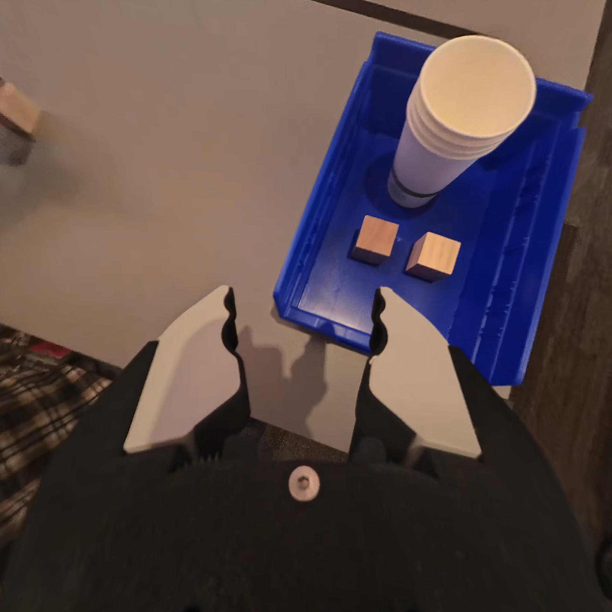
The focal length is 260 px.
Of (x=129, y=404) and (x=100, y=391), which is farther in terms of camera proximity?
(x=100, y=391)

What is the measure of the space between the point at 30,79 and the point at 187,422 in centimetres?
58.4

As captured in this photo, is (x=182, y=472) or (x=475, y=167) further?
(x=475, y=167)

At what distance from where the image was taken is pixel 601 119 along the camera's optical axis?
45.35 inches

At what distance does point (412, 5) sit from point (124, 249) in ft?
1.750

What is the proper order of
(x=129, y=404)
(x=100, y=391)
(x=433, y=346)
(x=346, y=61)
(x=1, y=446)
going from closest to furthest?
(x=129, y=404) < (x=433, y=346) < (x=1, y=446) < (x=346, y=61) < (x=100, y=391)

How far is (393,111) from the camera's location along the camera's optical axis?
1.020 feet

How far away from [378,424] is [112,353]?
355mm

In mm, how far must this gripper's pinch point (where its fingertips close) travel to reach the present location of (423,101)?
187

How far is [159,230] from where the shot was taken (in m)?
0.334

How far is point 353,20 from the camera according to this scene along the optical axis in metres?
0.371

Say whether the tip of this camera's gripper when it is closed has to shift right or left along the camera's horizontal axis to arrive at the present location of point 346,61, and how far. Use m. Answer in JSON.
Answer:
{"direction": "right", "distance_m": 0.058}

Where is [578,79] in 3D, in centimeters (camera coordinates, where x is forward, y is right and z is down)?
(35.6, 37.7, -31.4)

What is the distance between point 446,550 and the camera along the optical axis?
0.136ft

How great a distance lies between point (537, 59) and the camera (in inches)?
14.18

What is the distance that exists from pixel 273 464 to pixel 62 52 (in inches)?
24.08

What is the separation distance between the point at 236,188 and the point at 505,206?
0.327m

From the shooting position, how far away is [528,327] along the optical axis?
0.707ft

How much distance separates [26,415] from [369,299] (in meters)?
0.464

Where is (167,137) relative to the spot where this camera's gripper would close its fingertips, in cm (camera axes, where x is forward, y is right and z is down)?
(20.7, -18.9, -22.1)

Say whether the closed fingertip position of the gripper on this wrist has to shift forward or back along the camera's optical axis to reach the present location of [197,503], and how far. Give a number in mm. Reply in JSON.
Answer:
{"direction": "back", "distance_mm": 98}

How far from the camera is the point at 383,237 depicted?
28.7 cm

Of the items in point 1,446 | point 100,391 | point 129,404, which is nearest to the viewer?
point 129,404

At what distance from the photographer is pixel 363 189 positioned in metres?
0.336

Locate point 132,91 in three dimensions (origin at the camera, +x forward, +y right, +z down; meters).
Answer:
(0.359, -0.243, -0.301)

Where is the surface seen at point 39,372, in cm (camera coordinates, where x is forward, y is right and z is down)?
(38.2, -39.6, 9.9)
